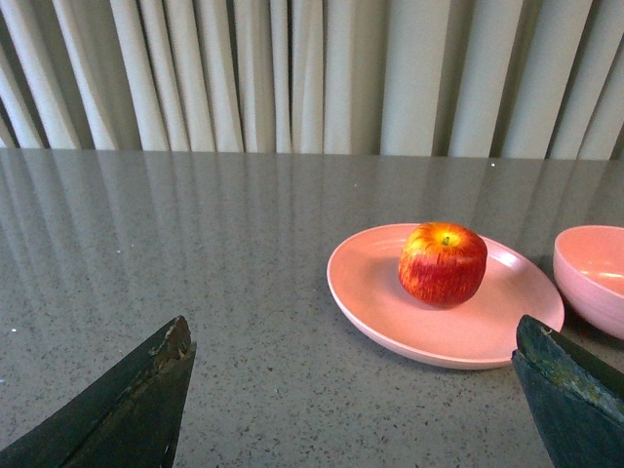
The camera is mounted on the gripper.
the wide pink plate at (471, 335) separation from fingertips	24.5 cm
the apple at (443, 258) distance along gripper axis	17.6 cm
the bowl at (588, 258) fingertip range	36.6 cm
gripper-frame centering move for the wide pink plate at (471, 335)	right by 11.9 cm, down by 15.2 cm
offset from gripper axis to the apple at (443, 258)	right by 9.3 cm, down by 9.4 cm
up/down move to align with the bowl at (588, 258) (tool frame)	down by 12.9 cm
